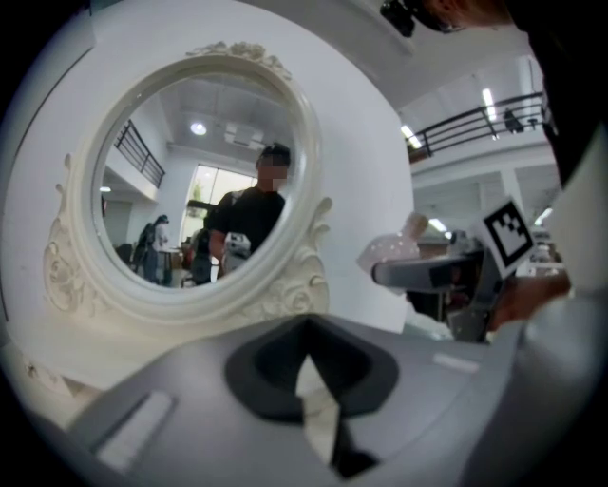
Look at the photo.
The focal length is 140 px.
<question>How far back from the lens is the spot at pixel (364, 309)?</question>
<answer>16.6 inches</answer>
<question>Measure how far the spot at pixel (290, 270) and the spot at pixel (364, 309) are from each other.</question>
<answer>12.3 inches</answer>
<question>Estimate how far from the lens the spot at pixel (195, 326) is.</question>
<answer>7.3 inches</answer>
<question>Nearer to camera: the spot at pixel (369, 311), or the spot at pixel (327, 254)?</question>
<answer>The spot at pixel (327, 254)</answer>
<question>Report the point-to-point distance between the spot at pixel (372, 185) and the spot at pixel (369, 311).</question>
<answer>17.1 inches</answer>
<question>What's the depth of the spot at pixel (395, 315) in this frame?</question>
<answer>21.3 inches</answer>
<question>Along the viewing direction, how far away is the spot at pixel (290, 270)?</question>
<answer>10.6 inches</answer>
